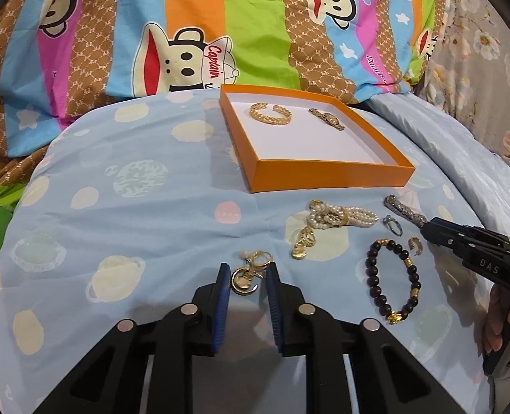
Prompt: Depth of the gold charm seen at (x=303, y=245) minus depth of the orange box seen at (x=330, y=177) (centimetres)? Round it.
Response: -3

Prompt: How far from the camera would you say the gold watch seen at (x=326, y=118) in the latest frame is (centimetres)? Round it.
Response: 31

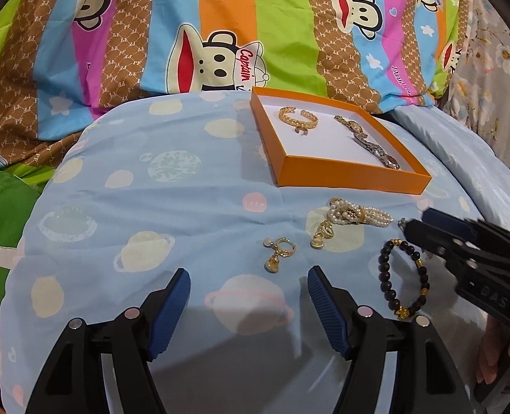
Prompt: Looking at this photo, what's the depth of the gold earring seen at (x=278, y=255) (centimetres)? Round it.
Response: 14

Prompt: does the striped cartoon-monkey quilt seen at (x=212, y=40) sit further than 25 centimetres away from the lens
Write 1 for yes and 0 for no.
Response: 1

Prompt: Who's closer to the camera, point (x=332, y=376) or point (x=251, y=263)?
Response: point (x=332, y=376)

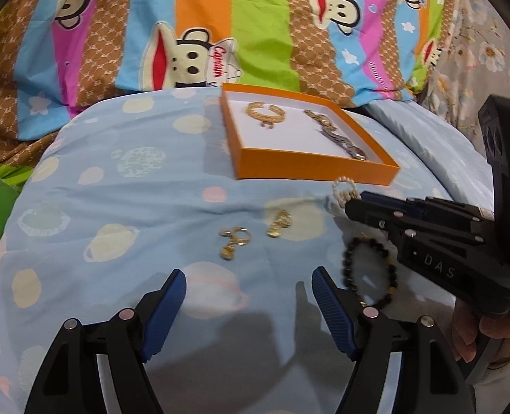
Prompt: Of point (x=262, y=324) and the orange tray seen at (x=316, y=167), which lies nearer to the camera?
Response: point (x=262, y=324)

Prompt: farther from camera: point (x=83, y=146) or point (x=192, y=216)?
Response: point (x=83, y=146)

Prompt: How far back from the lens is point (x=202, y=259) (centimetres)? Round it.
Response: 14

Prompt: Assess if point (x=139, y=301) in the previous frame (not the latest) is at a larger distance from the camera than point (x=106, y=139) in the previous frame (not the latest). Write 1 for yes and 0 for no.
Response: 0

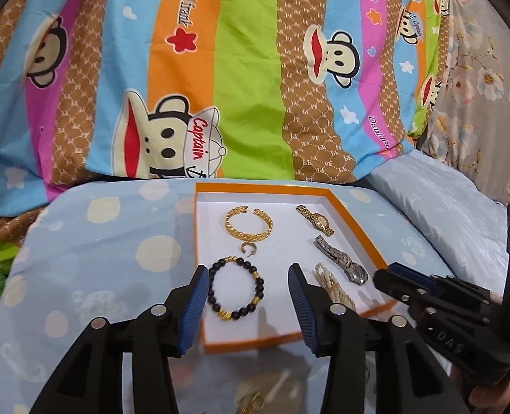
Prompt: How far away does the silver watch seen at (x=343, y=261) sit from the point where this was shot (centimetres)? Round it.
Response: 23

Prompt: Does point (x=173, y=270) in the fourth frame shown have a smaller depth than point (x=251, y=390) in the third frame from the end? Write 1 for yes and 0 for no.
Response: 0

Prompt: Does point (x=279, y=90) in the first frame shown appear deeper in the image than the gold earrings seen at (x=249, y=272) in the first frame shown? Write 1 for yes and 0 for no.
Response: 1

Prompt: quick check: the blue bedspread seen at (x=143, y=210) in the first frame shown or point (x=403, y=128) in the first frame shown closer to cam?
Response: blue bedspread seen at (x=143, y=210) in the first frame shown

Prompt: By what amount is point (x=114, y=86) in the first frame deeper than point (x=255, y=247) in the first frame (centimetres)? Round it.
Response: 15

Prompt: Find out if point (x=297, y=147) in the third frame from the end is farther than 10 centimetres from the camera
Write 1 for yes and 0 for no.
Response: 1

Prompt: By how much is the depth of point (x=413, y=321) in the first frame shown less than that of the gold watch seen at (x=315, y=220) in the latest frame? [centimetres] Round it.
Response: 18

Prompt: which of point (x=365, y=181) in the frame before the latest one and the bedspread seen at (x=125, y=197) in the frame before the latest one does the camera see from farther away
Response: point (x=365, y=181) in the frame before the latest one

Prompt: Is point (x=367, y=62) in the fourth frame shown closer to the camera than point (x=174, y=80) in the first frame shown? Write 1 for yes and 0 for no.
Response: 0

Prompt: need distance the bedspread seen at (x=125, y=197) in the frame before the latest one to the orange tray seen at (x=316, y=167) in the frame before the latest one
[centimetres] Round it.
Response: 18

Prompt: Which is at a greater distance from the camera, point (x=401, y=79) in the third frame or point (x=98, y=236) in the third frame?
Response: point (x=401, y=79) in the third frame

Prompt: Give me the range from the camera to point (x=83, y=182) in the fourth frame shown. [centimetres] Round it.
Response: 31

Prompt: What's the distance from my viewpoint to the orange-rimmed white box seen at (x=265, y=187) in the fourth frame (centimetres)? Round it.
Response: 30

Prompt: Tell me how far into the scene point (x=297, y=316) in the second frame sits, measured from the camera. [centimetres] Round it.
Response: 11

